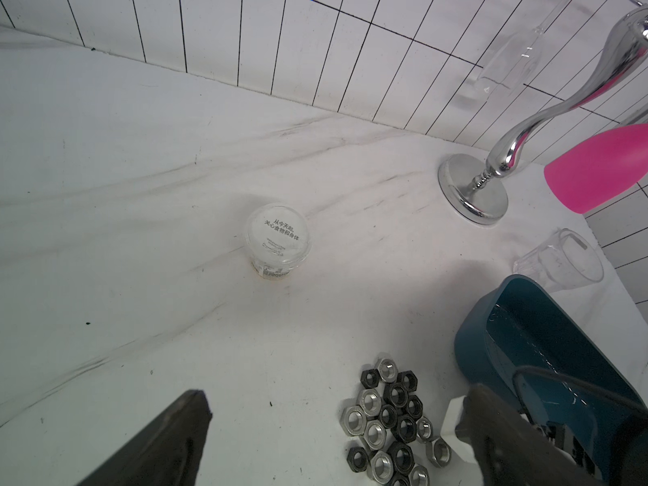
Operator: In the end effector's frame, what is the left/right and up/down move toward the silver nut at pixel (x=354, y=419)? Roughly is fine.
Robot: 3 centimeters to the right and 19 centimeters down to line up with the silver nut at pixel (x=354, y=419).
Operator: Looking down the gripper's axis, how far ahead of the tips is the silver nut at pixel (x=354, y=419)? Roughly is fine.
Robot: Still 11 centimeters.
